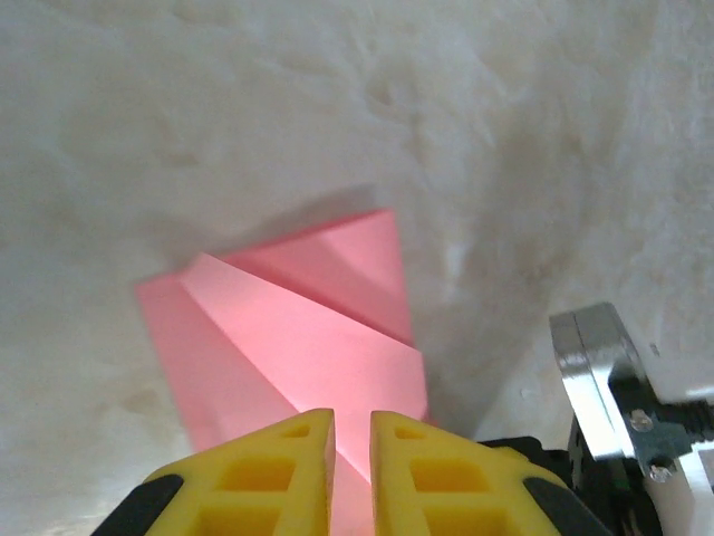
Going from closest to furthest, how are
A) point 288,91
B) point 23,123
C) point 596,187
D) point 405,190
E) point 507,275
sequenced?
1. point 23,123
2. point 288,91
3. point 405,190
4. point 507,275
5. point 596,187

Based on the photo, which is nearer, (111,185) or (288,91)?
(111,185)

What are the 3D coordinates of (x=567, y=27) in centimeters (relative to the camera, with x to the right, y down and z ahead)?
(12.7, -14.2, 25.3)

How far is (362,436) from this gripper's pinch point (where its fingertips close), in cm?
9.8

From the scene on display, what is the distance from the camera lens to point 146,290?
0.134 m

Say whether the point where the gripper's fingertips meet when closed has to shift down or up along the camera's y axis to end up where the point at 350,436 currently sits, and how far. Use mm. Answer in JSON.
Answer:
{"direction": "down", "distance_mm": 34}

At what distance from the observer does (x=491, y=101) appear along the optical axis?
21.9cm

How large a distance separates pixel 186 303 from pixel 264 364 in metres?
0.036

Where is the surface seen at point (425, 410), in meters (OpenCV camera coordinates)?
(0.036, 0.065, 0.205)

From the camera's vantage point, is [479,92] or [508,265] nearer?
[479,92]

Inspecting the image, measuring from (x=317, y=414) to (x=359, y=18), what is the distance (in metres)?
0.153

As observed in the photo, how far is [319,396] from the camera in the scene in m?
0.172

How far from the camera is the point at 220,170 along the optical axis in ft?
0.473

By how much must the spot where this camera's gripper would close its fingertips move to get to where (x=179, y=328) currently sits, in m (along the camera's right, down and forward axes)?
(-0.056, -0.016, 0.047)

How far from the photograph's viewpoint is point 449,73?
20.1 centimetres

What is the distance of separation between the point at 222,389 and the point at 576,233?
0.233 m

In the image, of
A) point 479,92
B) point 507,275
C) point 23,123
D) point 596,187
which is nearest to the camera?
point 23,123

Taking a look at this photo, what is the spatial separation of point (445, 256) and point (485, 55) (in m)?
0.102

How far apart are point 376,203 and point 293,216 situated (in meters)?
0.039

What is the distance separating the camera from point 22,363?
11.8 cm

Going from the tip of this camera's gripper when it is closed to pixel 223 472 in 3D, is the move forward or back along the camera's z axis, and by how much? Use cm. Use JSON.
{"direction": "back", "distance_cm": 2.7}

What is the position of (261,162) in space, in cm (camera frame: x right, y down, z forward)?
(-3.1, -3.8, 15.2)

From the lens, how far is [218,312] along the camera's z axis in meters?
0.147

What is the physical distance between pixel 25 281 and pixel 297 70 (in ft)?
0.358

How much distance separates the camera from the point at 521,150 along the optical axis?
0.236 metres

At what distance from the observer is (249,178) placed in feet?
0.493

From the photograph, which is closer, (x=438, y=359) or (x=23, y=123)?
(x=23, y=123)
